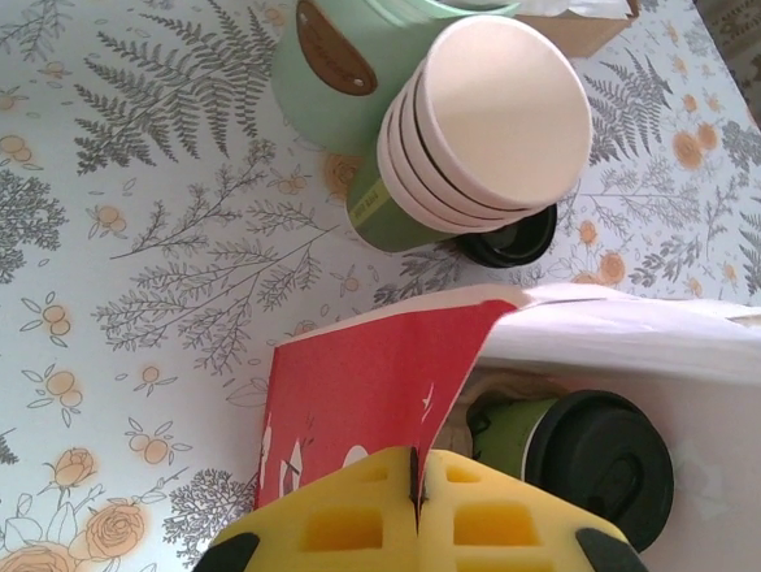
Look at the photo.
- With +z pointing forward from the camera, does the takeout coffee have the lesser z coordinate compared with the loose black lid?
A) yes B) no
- A)
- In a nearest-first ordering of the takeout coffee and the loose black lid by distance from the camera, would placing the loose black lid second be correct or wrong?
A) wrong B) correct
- B)
